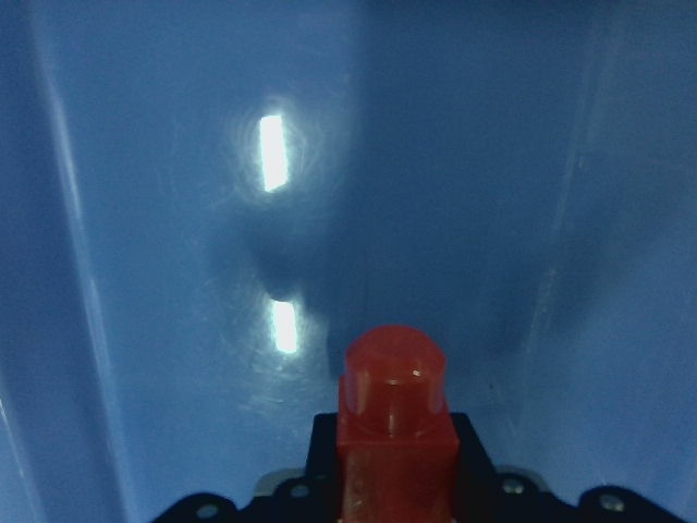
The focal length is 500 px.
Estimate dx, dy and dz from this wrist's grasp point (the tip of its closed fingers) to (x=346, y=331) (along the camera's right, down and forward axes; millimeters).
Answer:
(-14, -35, 3)

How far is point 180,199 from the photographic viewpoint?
144mm

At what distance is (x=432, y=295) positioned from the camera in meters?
0.158

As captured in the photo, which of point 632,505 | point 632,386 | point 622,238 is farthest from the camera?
point 632,386

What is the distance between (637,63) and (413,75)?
0.058 metres

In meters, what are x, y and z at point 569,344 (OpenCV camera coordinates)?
(0.071, 0.027, 0.165)

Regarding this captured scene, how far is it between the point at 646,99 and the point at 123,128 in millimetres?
140

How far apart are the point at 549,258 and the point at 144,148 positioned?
121 mm

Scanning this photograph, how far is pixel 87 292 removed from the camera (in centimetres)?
15.5

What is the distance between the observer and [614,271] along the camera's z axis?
6.10 inches

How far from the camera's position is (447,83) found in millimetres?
132

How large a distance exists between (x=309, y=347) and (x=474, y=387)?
0.058 metres

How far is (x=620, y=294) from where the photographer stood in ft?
0.518

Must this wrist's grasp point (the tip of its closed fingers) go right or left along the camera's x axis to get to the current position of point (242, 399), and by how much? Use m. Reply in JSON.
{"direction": "left", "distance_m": 0.050}

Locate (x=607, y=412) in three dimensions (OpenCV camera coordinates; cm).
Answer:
(8.9, 5.2, 17.7)

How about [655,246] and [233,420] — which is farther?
[233,420]

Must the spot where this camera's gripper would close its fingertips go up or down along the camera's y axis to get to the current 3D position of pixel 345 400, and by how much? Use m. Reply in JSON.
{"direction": "up", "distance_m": 0.020}

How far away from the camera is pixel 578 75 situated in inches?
5.18

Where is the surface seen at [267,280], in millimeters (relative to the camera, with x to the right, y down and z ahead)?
(-26, 5, 155)

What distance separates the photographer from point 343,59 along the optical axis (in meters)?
0.129

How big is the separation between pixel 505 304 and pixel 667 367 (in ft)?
0.205

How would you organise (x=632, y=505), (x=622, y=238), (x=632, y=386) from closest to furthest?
(x=632, y=505) < (x=622, y=238) < (x=632, y=386)

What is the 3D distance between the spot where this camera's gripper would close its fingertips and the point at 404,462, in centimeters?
3.9

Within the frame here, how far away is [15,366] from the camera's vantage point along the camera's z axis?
0.453ft

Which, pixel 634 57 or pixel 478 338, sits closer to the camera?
pixel 634 57

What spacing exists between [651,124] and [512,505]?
0.105 metres

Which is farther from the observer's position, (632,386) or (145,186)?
(632,386)
